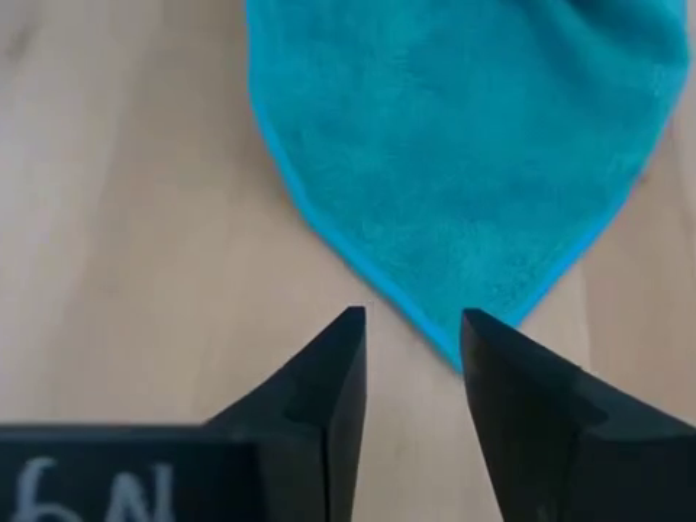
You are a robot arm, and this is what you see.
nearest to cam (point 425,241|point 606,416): point 606,416
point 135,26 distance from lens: 20.1 cm
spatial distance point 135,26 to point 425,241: 15.3 cm
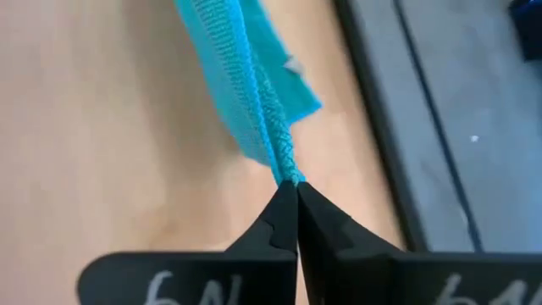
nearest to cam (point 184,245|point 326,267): point 326,267
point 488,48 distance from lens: 174.8 cm
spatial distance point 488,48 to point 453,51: 36.3 cm
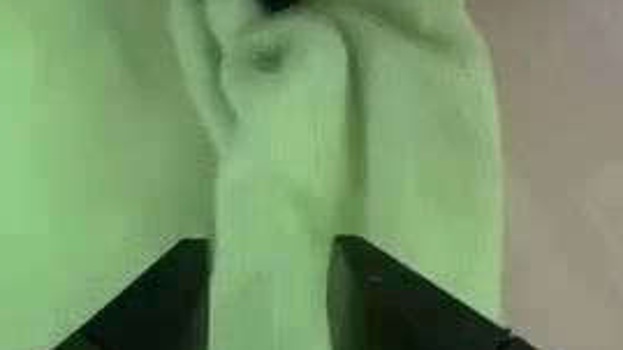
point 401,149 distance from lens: 16.2 cm
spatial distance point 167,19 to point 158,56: 1.0 cm
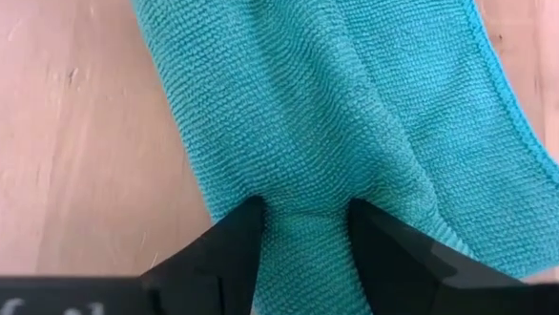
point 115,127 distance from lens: 10.4 cm
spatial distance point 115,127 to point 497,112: 13.5 cm
